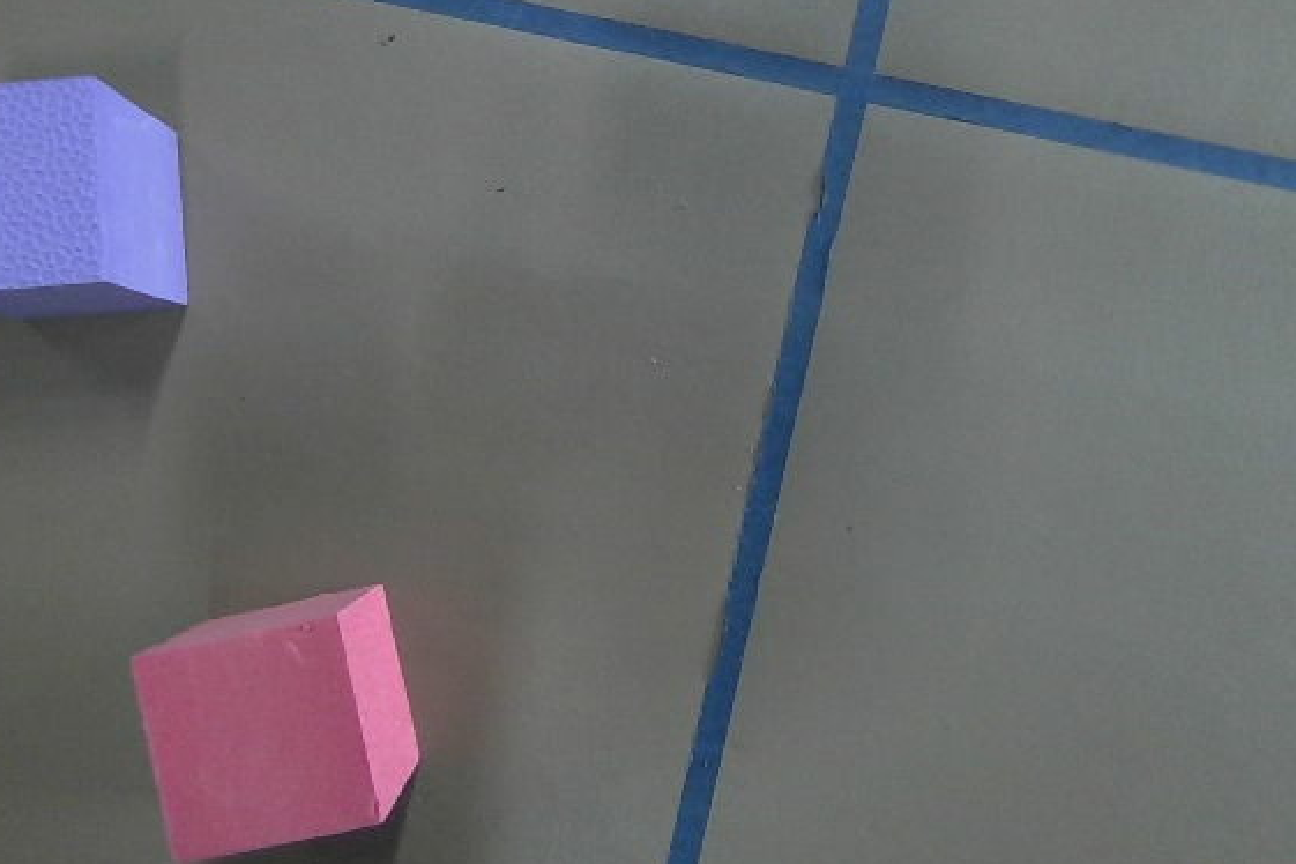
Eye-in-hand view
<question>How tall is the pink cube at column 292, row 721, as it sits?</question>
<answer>~6.5 centimetres.</answer>
